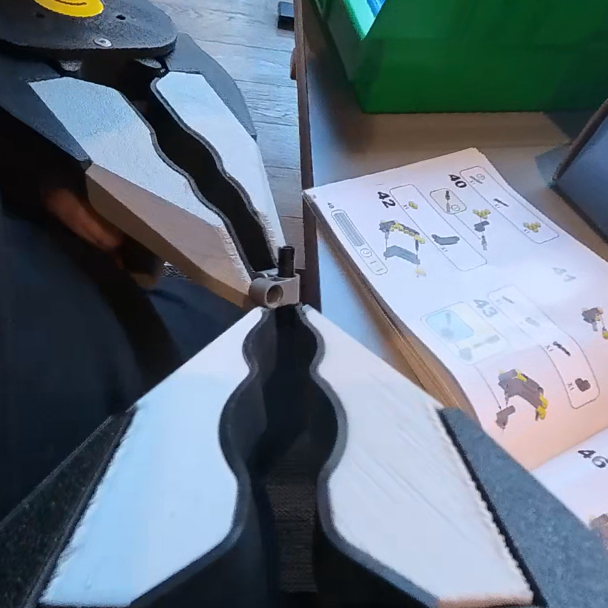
The spot at <588, 407> and the spot at <90, 588>: which of them is farther from the lens?
spot at <588, 407>
How far away from the viewer does the spot at <380, 242> sit? Use m. Number only.
0.277
Not the pixel distance, the real one: how far is the spot at <96, 575> from the spot at <90, 588>? Use m. Number only.
0.002
I'm wondering how far the spot at <380, 242> is from the spot at <396, 167>. Use m. Number only.
0.070
How far back from the lens is the spot at <96, 575>? Use m. Number only.
0.061
What's the distance from my viewpoint to the spot at <497, 574>? Use m. Number only.
0.064
depth from camera for the spot at <51, 91>
Use m. Number only.
0.167
How far away from the viewer does the spot at <396, 167> sit? Use m. Number only.
0.323
